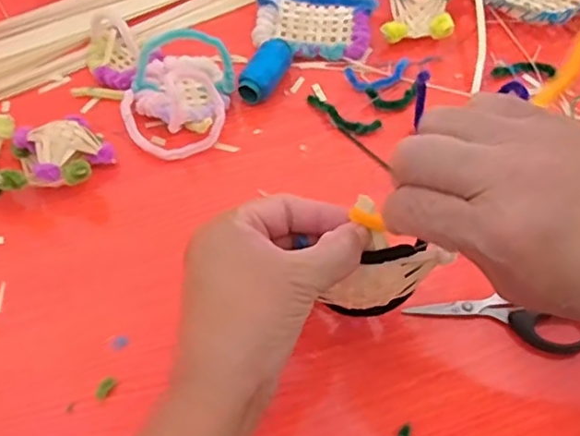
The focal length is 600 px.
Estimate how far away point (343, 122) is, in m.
0.45
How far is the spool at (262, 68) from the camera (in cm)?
46.2
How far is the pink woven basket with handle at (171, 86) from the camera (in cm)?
43.4
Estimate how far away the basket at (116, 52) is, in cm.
46.4
